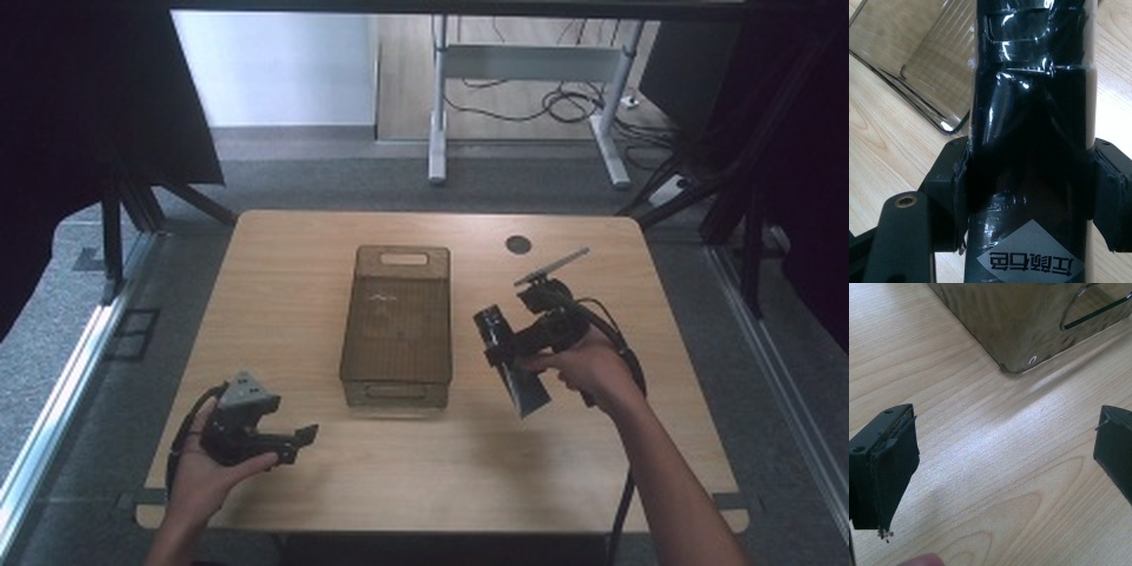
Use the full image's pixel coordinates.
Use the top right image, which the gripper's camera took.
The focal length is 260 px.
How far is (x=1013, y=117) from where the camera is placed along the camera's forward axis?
76 mm

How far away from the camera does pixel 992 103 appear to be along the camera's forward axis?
0.254 ft

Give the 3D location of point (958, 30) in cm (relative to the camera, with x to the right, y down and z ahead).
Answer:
(-3.5, -12.1, 28.0)

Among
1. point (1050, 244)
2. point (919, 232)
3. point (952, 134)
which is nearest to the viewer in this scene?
point (919, 232)

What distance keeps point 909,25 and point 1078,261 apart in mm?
278

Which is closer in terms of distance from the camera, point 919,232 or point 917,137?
point 919,232

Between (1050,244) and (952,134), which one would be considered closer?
(1050,244)

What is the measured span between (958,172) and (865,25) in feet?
0.75

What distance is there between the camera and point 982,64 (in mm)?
78

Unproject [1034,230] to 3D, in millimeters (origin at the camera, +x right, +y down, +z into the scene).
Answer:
(14, 27, 78)

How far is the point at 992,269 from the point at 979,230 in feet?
0.04

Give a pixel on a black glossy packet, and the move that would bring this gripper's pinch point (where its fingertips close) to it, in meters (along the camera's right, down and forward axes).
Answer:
[1033, 129], offset (-0.003, -0.010, -0.036)

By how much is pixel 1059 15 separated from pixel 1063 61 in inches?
0.50

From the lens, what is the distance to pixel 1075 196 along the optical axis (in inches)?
3.08

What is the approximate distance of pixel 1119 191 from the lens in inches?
2.76

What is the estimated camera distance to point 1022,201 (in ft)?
0.26

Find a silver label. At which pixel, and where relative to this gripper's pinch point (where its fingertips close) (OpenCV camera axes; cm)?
(1030, 259), offset (-0.3, 3.0, -3.3)

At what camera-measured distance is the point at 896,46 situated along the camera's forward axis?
277 mm

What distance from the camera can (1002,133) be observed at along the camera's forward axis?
77mm
